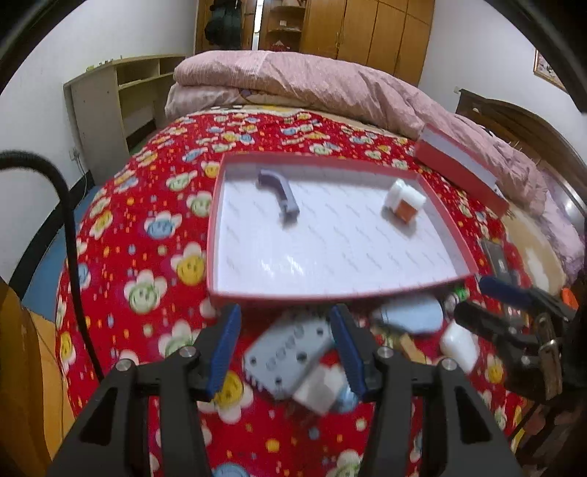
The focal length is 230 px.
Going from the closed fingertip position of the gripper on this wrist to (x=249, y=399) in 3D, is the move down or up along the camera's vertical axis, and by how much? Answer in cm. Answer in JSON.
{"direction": "down", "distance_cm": 7.0}

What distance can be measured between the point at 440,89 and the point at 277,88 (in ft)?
8.482

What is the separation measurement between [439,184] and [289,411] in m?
0.433

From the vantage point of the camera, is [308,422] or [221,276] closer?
[308,422]

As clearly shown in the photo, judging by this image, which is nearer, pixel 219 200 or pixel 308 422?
pixel 308 422

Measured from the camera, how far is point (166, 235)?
19.7cm

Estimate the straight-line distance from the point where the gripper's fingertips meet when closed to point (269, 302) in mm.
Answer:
24

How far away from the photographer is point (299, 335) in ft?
0.486

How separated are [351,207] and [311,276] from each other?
0.109 meters

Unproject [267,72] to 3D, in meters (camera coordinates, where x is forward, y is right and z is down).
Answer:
(0.557, -0.053, -0.574)

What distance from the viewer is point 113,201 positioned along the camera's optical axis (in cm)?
21.2

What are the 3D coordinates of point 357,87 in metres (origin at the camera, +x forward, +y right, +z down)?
(0.592, 0.252, -0.561)

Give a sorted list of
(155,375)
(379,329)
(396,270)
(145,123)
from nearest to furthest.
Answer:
(155,375) → (379,329) → (396,270) → (145,123)

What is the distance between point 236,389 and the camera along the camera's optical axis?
0.135 meters

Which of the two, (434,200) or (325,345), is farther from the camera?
(434,200)

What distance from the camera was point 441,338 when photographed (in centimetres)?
16.4

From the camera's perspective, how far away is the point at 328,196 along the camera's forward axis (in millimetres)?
258

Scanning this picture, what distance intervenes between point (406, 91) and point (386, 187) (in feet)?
2.286

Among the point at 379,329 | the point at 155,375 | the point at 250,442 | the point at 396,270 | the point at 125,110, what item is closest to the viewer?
the point at 155,375

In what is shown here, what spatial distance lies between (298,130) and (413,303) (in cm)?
39.0

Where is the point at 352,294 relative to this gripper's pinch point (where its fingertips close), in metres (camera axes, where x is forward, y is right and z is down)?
(0.024, 0.049, -0.004)

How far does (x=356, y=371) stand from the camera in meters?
0.074

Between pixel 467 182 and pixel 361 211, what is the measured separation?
0.354m

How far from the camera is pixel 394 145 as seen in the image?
47.0cm

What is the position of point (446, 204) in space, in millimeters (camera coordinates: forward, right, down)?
(307, 278, -80)

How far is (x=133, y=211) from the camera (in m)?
0.207

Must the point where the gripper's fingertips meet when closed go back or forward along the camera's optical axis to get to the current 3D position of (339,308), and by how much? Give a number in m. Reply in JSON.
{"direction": "back", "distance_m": 0.019}
